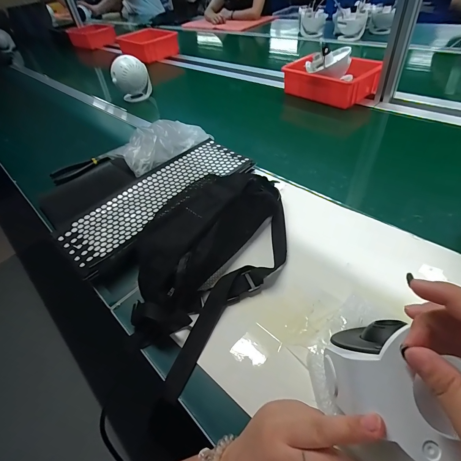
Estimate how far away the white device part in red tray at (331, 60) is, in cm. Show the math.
Endpoints: (305, 62), (350, 62)
Actual span ≈ 12.5 cm
Span in pixels = 350 - 305 = 45 px
Focal length ≈ 280 px
Distance from the camera = focal length · actual span / span in pixels = 280 · 12.5 / 45 = 77.8 cm
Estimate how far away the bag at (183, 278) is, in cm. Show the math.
Endpoints: (266, 177), (134, 344)
Actual span ≈ 32.3 cm
Span in pixels = √((266 - 134)² + (344 - 177)²) = 213 px
Distance from the camera = focal length · actual span / span in pixels = 280 · 32.3 / 213 = 42.5 cm
